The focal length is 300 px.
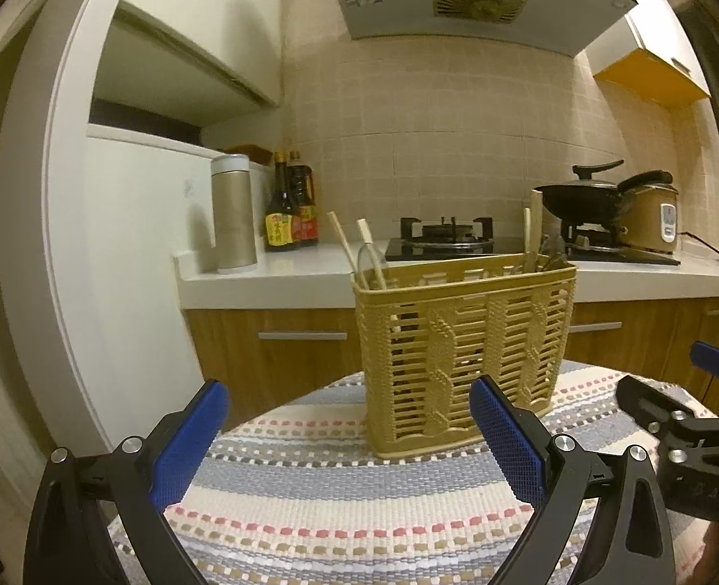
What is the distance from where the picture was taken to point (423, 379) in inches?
8.14

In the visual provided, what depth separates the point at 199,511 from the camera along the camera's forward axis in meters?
0.165

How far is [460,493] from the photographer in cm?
17.8

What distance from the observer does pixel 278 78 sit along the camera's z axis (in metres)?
0.853

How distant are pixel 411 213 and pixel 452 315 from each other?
2.661 ft

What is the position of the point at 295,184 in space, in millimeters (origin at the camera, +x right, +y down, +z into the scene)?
(-184, -313, 828)

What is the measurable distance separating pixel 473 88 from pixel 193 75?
868mm

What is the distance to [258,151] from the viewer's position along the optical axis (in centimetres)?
80.2

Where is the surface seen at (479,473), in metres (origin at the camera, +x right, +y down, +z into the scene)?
(0.096, 0.141, 0.193)

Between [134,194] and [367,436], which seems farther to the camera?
[134,194]

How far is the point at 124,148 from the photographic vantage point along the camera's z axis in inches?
12.07

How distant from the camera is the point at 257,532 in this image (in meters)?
0.154

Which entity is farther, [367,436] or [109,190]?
[109,190]

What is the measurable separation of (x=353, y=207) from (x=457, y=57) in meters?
0.682

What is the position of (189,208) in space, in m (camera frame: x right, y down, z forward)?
(-0.316, -0.158, 0.484)

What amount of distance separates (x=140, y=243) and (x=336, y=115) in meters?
0.787

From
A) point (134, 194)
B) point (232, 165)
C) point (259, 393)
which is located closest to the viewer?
point (134, 194)

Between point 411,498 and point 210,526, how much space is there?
15.2 cm

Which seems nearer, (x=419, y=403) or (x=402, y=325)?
(x=402, y=325)

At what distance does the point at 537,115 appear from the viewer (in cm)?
79.6

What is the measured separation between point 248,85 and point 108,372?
80.8 cm

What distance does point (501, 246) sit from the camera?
0.592 meters

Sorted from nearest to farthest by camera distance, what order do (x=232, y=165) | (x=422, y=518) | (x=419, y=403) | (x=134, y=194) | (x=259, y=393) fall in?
(x=422, y=518)
(x=419, y=403)
(x=134, y=194)
(x=232, y=165)
(x=259, y=393)
